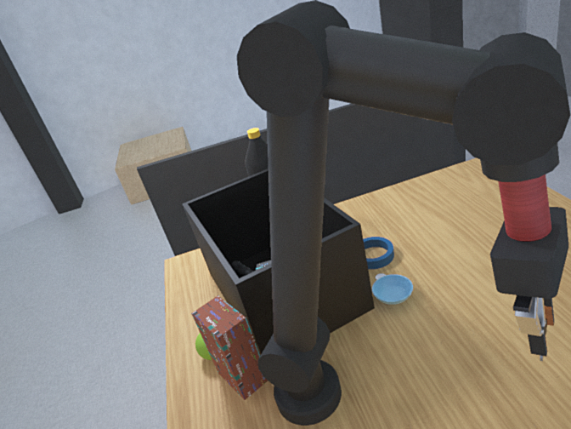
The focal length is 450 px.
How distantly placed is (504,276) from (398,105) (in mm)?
208

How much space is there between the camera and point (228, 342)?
0.781 meters

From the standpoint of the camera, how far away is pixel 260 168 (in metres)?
1.163

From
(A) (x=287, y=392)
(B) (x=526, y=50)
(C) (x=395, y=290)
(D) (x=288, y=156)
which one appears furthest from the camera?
(C) (x=395, y=290)

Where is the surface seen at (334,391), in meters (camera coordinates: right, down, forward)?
(0.084, 0.303, 0.778)

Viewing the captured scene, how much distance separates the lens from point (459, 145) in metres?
2.358

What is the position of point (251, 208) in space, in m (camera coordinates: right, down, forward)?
(-0.088, -0.016, 1.173)

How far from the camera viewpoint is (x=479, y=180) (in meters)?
1.299

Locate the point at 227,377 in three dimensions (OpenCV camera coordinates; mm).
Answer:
(-110, 308, 867)

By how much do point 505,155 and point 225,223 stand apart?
0.843 metres

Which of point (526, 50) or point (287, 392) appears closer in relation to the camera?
point (526, 50)

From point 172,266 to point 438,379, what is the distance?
78.0cm

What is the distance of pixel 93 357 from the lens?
207.3 centimetres

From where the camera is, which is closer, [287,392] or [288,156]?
[288,156]

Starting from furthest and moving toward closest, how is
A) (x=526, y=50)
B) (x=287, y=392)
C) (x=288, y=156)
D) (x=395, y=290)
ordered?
1. (x=395, y=290)
2. (x=287, y=392)
3. (x=288, y=156)
4. (x=526, y=50)

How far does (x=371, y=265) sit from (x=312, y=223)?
546 mm

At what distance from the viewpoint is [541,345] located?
507 mm

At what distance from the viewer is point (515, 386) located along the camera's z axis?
74.2 centimetres

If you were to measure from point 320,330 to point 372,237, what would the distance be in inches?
17.57

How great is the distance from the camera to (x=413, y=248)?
3.641ft

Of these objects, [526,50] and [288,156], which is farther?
[288,156]

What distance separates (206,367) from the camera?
94.0 cm

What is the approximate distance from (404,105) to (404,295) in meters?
0.635
